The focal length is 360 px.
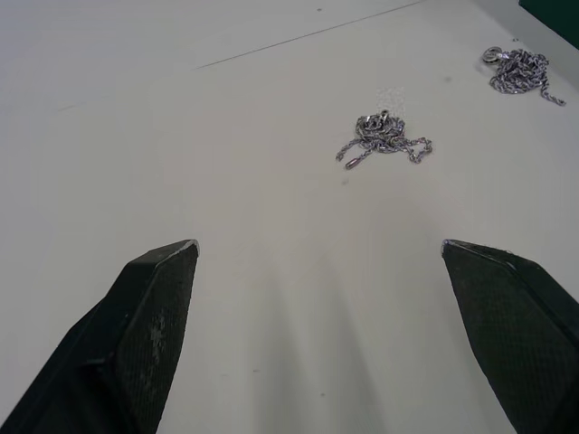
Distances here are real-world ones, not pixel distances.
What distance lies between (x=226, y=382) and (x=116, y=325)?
9.9 cm

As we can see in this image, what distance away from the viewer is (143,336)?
6.4 cm

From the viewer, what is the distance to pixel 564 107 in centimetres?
20.2

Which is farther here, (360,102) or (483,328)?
(360,102)

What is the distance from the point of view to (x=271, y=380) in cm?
14.5

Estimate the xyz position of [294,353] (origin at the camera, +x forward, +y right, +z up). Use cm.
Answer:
(15.0, 0.2, -5.7)

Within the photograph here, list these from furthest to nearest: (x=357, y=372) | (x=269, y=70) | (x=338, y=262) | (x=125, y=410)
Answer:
(x=269, y=70) → (x=338, y=262) → (x=357, y=372) → (x=125, y=410)

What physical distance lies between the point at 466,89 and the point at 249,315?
18.9 centimetres

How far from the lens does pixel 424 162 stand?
0.646ft

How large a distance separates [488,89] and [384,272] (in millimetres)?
144

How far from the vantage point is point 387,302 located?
0.505ft

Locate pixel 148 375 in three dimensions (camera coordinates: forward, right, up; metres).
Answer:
(0.066, -0.026, -0.029)

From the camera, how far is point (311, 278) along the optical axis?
168 mm

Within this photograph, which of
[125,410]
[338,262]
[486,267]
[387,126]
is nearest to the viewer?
[125,410]

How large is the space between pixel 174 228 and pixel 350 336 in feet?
0.361

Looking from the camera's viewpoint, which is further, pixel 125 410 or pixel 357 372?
pixel 357 372

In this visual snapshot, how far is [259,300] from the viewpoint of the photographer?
0.544 ft

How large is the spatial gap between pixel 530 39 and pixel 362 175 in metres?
0.161

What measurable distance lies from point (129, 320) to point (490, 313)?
0.073 m

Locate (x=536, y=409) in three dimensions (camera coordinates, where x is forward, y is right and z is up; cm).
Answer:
(6.4, 4.4, -3.5)

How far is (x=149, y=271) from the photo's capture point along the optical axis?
0.072 m

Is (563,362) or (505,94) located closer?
(563,362)

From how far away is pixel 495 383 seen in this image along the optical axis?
0.249 feet
